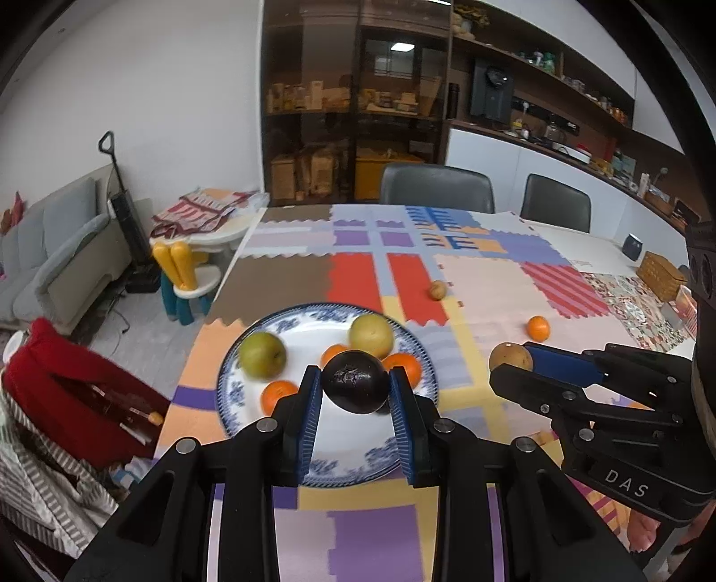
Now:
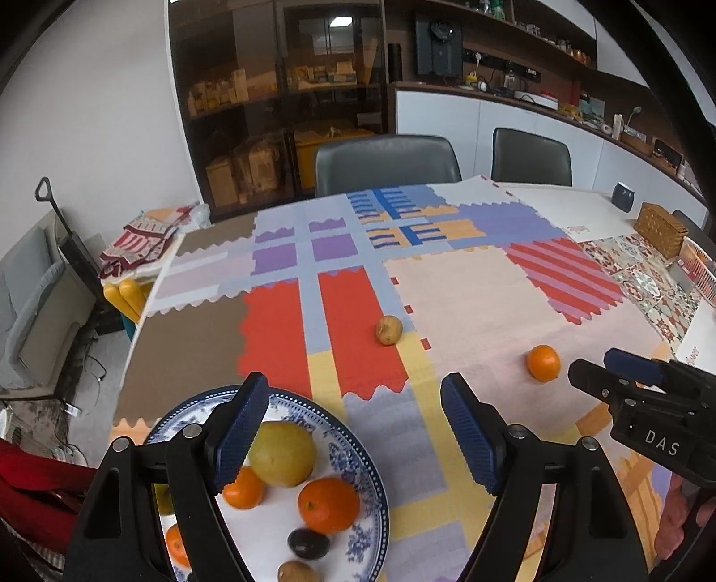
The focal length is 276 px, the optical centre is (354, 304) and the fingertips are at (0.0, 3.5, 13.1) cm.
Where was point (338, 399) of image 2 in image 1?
[403, 322]
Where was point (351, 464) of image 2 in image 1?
[414, 354]
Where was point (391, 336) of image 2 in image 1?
[439, 294]
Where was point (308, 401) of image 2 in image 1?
[386, 317]
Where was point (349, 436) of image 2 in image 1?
[414, 338]
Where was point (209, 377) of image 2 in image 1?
[303, 299]
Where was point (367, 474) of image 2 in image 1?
[423, 361]
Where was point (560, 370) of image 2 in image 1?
[549, 334]
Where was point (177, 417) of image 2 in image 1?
[279, 318]
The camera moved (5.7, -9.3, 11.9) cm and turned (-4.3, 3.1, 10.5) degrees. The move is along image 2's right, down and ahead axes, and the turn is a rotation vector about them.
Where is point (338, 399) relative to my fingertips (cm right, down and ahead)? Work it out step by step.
In image 1: (403, 322)
Lens distortion: small
With the camera's turn undone = (403, 322) rotated by (4.3, -3.1, -10.5) degrees = (388, 294)
Shift in y = 294 − 399 = -105 px
Pixels from centre = 294 − 304 = -10 px
Depth = (focal length × move down − pixels from centre × move ahead) ÷ shift = (276 × (-9.3) − (-10) × 11.9) ÷ (-105) = (-2566.8 − (-119)) ÷ (-105) = -2447.8 ÷ (-105) = 23.3 cm
Right of the camera ≈ -1.5 cm
Down from the camera ≈ 8.4 cm
From the fingertips = (right, down, depth) − fingertips = (-1.5, 8.4, 23.3) − (0.0, 3.5, 13.1) = (-1.5, 4.9, 10.2) cm
Between the fingers? no
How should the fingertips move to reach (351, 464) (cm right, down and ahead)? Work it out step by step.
In image 1: (414, 354)
Lens distortion: too large to triangulate
Depth ≈ 17.3 cm
Right of the camera ≈ -0.3 cm
Down from the camera ≈ 11.5 cm
From the fingertips = (right, down, depth) − fingertips = (-0.3, 11.5, 17.3) − (0.0, 3.5, 13.1) = (-0.3, 8.0, 4.2) cm
Between the fingers? no
